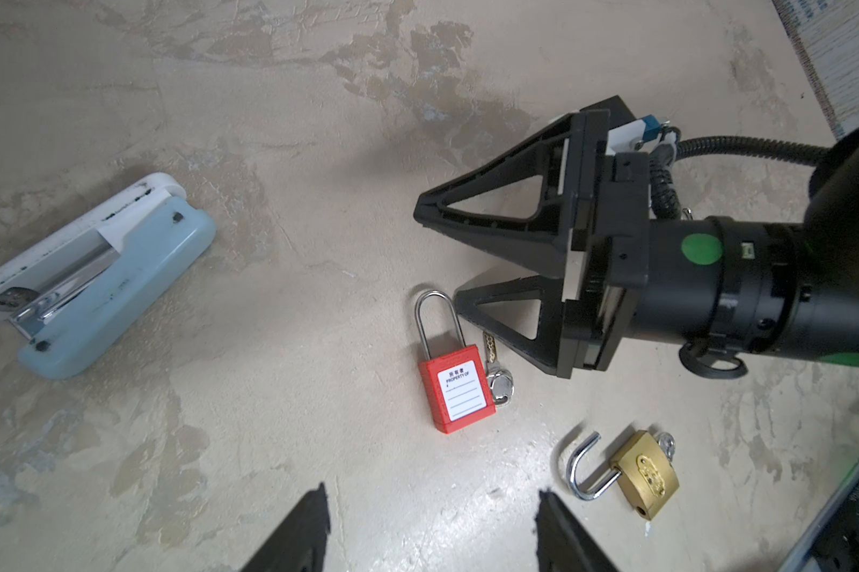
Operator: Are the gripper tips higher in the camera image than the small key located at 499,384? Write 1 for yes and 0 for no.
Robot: 0
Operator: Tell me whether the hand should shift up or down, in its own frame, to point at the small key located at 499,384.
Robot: Down
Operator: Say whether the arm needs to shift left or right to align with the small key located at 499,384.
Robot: Right
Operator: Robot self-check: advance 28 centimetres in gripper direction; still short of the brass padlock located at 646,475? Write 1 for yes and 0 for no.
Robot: 0
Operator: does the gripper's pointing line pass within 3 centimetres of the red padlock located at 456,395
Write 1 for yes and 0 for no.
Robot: 0
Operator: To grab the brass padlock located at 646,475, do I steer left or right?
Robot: Right
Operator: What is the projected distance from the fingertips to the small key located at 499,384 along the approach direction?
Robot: Around 15.0 centimetres
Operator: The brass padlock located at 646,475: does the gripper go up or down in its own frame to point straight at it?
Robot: Down
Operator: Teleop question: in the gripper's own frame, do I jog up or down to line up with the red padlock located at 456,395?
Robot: Down
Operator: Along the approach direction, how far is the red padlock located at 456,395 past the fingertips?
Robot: Around 12.4 centimetres
